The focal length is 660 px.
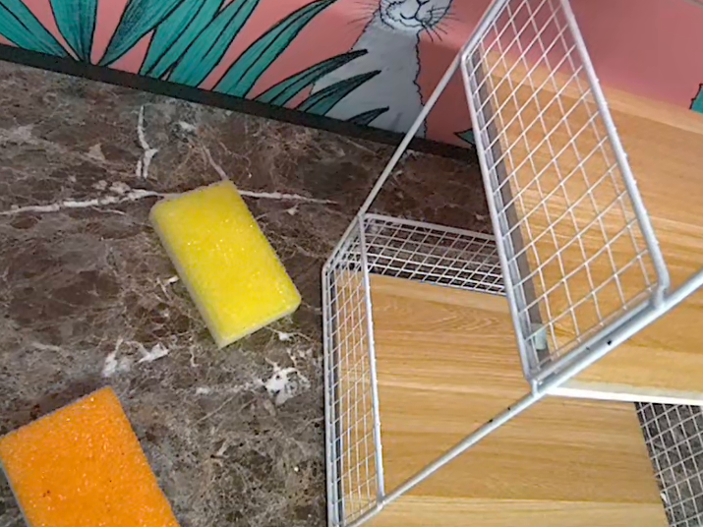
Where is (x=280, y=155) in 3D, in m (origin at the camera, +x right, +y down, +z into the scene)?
(-0.063, -0.095, 0.607)

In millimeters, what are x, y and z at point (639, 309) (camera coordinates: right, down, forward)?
(99, 14, 223)

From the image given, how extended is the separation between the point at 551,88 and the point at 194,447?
31.6 centimetres

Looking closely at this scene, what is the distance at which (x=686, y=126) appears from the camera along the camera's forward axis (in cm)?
40.6

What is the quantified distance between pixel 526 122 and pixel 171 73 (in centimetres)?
38.6

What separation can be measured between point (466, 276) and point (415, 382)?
0.129 metres

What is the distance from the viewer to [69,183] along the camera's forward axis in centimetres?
51.6

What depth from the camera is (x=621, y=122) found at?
0.383 m

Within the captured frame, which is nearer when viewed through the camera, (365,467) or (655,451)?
(365,467)

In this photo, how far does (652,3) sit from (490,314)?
12.70 inches

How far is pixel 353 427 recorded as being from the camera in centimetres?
49.3

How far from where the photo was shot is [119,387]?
0.459 m

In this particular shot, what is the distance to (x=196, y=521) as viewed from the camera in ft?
1.435

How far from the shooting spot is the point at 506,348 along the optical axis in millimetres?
584

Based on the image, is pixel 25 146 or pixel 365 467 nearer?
pixel 365 467

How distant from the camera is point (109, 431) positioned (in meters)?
0.424

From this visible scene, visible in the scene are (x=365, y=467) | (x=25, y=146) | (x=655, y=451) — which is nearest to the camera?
(x=365, y=467)

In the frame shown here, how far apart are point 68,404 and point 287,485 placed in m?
0.151

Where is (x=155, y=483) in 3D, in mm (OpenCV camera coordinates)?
(-117, 122, 419)

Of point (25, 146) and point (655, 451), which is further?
point (655, 451)

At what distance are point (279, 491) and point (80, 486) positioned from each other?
127 mm

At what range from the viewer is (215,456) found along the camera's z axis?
18.16 inches

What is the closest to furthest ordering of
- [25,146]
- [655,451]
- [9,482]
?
[9,482] < [25,146] < [655,451]
